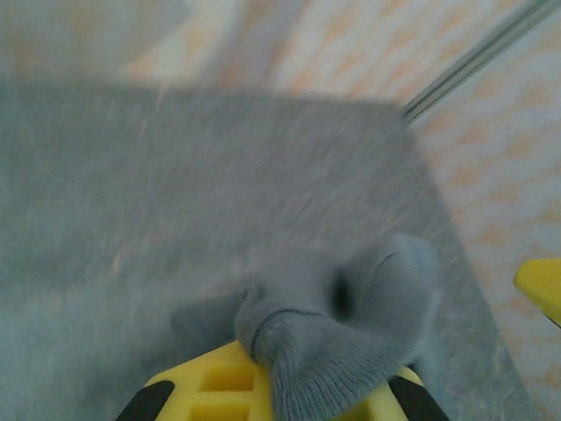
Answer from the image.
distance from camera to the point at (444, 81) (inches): 29.5
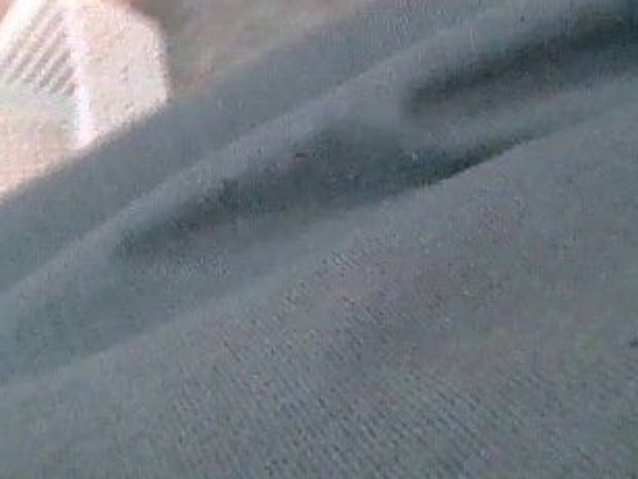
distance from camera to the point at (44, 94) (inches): 32.9
